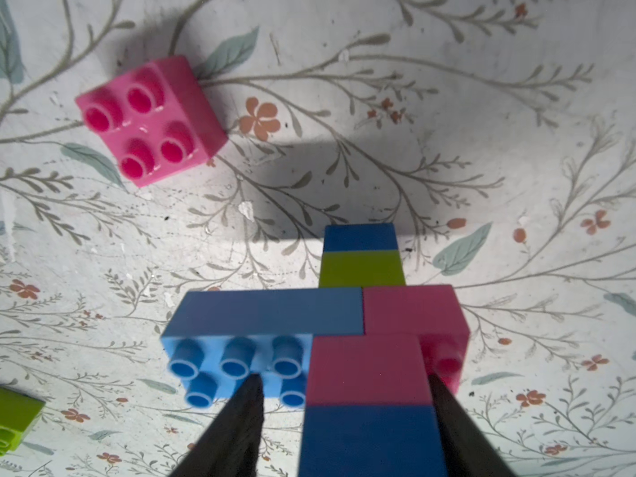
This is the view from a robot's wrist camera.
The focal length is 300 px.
[request] From the viewpoint of someone facing the lens, which side is the lime green brick at (1, 417) on when compared to the loose pink brick at (150, 120), left or right?
[reply] right
[request] If you sort the loose pink brick at (150, 120) and the lime green brick at (1, 417) by negative x ascending, which is at index 0, the loose pink brick at (150, 120) or the lime green brick at (1, 417)?
[reply] the loose pink brick
[request] If a sonar at the camera pinged, whose echo would come back last, the lime green brick at (1, 417) or the loose pink brick at (150, 120)?
[reply] the lime green brick
